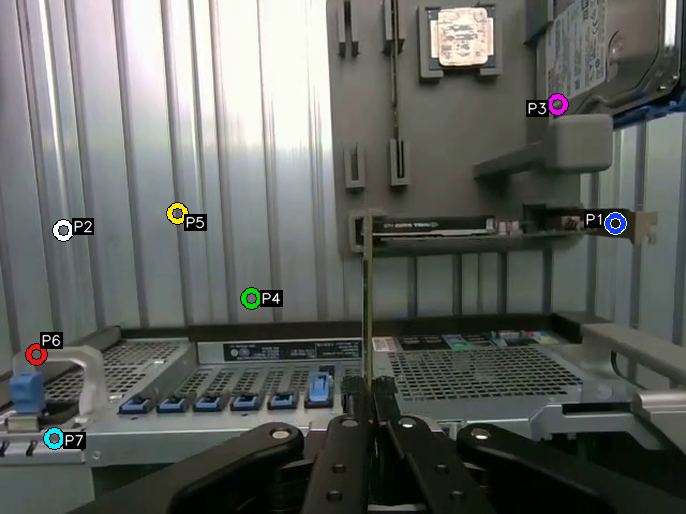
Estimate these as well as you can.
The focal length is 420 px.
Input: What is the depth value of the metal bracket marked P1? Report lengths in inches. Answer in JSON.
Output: {"answer_in": 10.3}
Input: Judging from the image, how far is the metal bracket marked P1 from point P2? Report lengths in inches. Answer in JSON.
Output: {"answer_in": 16.8}
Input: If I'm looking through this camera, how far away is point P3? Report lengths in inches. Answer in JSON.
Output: {"answer_in": 12.1}
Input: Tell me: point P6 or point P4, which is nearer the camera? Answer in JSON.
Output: {"answer": "point P6"}
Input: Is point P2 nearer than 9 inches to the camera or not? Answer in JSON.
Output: {"answer": false}
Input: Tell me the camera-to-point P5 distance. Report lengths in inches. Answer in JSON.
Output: {"answer_in": 14.3}
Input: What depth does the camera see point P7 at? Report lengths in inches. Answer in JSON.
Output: {"answer_in": 8.3}
